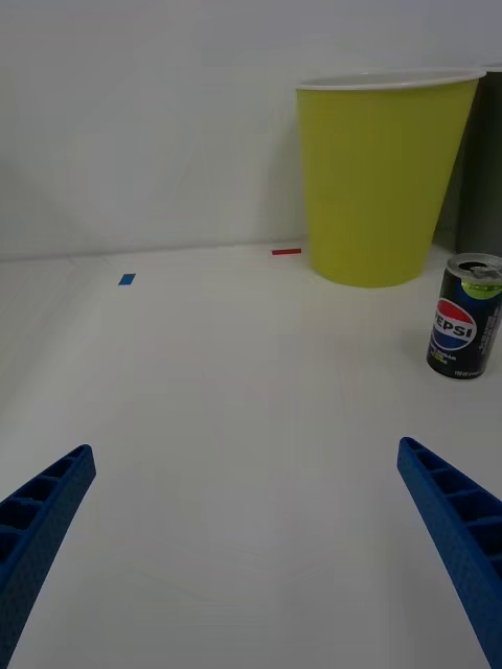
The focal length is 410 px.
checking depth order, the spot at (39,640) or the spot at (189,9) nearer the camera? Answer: spot at (39,640)
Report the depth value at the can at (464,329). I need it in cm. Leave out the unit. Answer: 34.6
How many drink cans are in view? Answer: Just one.
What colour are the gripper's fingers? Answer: The gripper's fingers are dark blue.
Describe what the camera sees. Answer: A plain white surface meets a white wall, with a large tapered container and a drink can standing on the right. Small flat coloured pieces lie near the back. The two fingers of a gripper reach in from the lower corners.
